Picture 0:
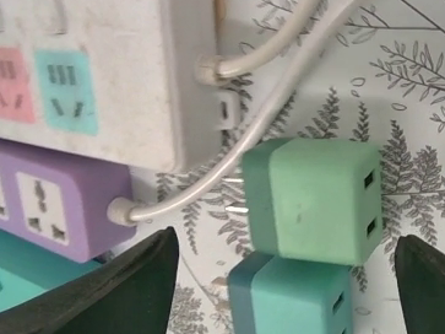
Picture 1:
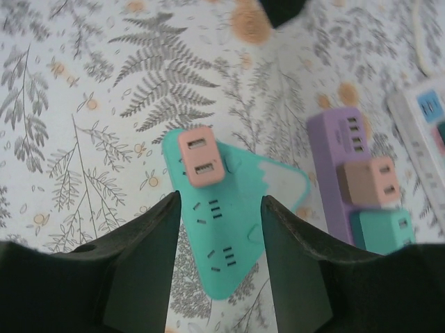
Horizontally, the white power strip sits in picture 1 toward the right.
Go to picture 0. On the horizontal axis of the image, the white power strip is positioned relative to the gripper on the left.
